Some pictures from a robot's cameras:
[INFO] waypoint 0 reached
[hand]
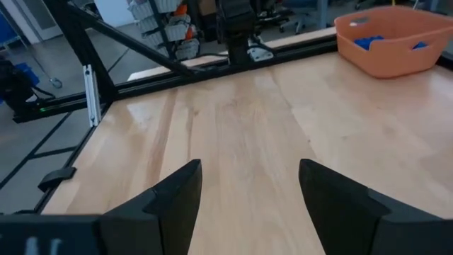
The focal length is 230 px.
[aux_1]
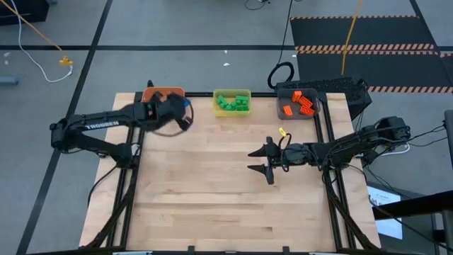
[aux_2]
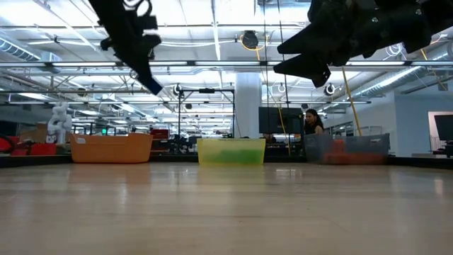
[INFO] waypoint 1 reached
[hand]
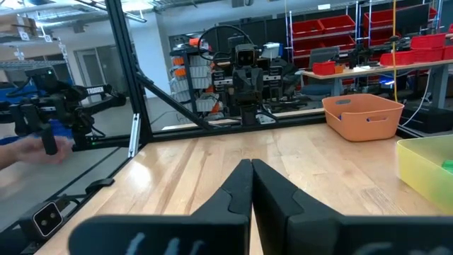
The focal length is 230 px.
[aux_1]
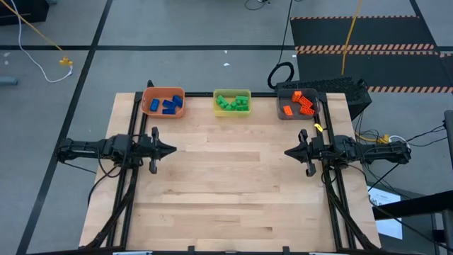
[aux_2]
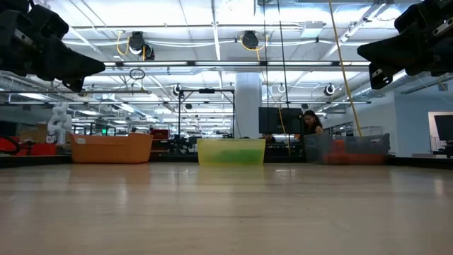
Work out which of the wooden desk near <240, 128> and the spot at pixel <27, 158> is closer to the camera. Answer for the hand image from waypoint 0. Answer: The wooden desk near <240, 128>.
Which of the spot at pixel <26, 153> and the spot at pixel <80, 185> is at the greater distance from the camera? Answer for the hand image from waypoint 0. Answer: The spot at pixel <26, 153> is the farther one.
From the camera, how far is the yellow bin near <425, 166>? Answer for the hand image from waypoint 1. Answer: 12.9 inches or so.
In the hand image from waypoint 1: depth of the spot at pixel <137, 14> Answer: I'd estimate 187.8 inches.
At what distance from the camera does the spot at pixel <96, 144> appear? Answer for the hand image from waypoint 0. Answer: Somewhere near 18.1 inches.
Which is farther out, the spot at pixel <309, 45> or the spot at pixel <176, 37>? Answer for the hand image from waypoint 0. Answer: I think the spot at pixel <176, 37>.
